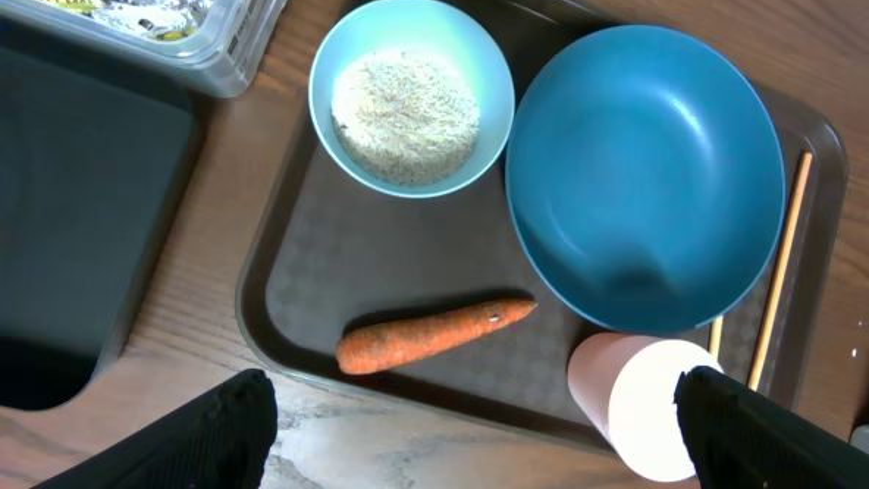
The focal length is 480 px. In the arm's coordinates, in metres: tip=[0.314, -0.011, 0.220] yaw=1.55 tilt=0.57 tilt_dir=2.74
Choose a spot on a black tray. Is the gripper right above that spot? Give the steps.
Black tray: pixel (354, 263)
Spot straight below the gripper: (391, 300)
Gap right in the picture ~ -0.024 m
Gap up in the picture ~ 0.023 m
Picture right, in the arm's axes = (cos(yaw), sin(yaw)) = (cos(1.55), sin(1.55)) = (0.021, 1.000)
Picture up, in the arm's axes = (-sin(yaw), cos(yaw)) = (-1.000, 0.021)
Move = gap right * picture right + gap up * picture up = -0.024 * (0.021, 1.000) + 0.023 * (-1.000, 0.021) = (-0.024, -0.024) m
Target = tip + move = (0.314, -0.011) + (-0.024, -0.024) = (0.290, -0.035) m
Length of the move = sqrt((-0.024)**2 + (-0.024)**2) = 0.034 m
Lined up (within 0.02 m)? 0.034 >= 0.02, so no
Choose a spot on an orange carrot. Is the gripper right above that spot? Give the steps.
Orange carrot: pixel (379, 347)
Spot straight below the gripper: (391, 300)
Gap right in the picture ~ -0.008 m
Gap up in the picture ~ -0.025 m
Picture right, in the arm's axes = (cos(yaw), sin(yaw)) = (cos(1.55), sin(1.55)) = (0.021, 1.000)
Picture up, in the arm's axes = (-sin(yaw), cos(yaw)) = (-1.000, 0.021)
Move = gap right * picture right + gap up * picture up = -0.008 * (0.021, 1.000) + (-0.025) * (-1.000, 0.021) = (0.025, -0.009) m
Target = tip + move = (0.314, -0.011) + (0.025, -0.009) = (0.339, -0.020) m
Length of the move = sqrt(0.025**2 + (-0.009)**2) = 0.027 m
Lined up (within 0.02 m)? 0.027 >= 0.02, so no
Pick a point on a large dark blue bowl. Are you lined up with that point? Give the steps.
Large dark blue bowl: pixel (648, 174)
Spot straight below the gripper: (391, 300)
Gap right in the picture ~ 0.187 m
Gap up in the picture ~ 0.092 m
Picture right, in the arm's axes = (cos(yaw), sin(yaw)) = (cos(1.55), sin(1.55)) = (0.021, 1.000)
Picture up, in the arm's axes = (-sin(yaw), cos(yaw)) = (-1.000, 0.021)
Move = gap right * picture right + gap up * picture up = 0.187 * (0.021, 1.000) + 0.092 * (-1.000, 0.021) = (-0.088, 0.189) m
Target = tip + move = (0.314, -0.011) + (-0.088, 0.189) = (0.226, 0.178) m
Length of the move = sqrt((-0.088)**2 + 0.189**2) = 0.208 m
Lined up (within 0.02 m)? 0.208 >= 0.02, so no
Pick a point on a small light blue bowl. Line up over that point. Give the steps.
Small light blue bowl: pixel (408, 24)
Spot straight below the gripper: (391, 300)
Gap right in the picture ~ 0.004 m
Gap up in the picture ~ 0.172 m
Picture right, in the arm's axes = (cos(yaw), sin(yaw)) = (cos(1.55), sin(1.55)) = (0.021, 1.000)
Picture up, in the arm's axes = (-sin(yaw), cos(yaw)) = (-1.000, 0.021)
Move = gap right * picture right + gap up * picture up = 0.004 * (0.021, 1.000) + 0.172 * (-1.000, 0.021) = (-0.172, 0.008) m
Target = tip + move = (0.314, -0.011) + (-0.172, 0.008) = (0.142, -0.003) m
Length of the move = sqrt((-0.172)**2 + 0.008**2) = 0.172 m
Lined up already (within 0.02 m)? 0.172 >= 0.02, so no
